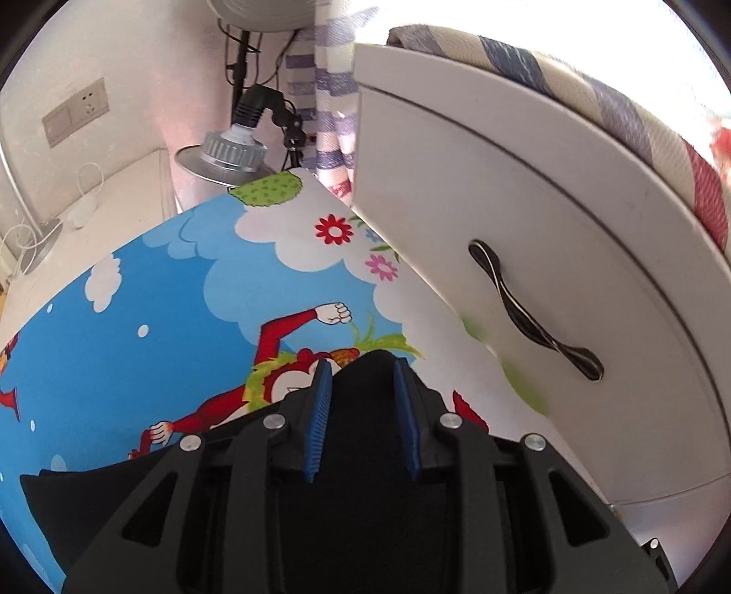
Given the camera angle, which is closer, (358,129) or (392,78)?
(392,78)

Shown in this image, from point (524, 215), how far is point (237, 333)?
21.0 centimetres

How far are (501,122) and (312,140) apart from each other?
0.386 m

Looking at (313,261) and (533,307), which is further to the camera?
(313,261)

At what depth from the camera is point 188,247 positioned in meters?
0.241

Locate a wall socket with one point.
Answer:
(76, 114)

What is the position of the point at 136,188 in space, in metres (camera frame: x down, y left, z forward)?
(-0.211, 0.424, 0.364)

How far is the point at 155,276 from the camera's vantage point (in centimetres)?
21.9

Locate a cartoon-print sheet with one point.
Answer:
(151, 311)

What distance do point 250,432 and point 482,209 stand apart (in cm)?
17.1

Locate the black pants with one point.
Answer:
(365, 438)

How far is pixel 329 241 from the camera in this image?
257 mm

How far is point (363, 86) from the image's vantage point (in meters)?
0.183

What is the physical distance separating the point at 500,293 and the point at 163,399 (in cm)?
24.5

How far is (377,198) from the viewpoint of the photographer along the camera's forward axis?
254 mm

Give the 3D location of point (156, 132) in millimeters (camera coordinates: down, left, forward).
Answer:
(-384, 471, 421)

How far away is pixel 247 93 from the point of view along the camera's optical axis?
0.307 m

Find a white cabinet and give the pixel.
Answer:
(548, 238)

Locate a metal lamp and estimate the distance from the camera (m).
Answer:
(228,151), 0.336 m

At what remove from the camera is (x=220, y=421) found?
0.521ft

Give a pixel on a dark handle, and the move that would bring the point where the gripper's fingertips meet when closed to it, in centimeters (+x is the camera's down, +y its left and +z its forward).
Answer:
[531, 323], offset (-2.2, -9.8, 1.4)

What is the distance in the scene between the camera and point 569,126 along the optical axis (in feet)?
0.277

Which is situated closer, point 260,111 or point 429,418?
point 429,418
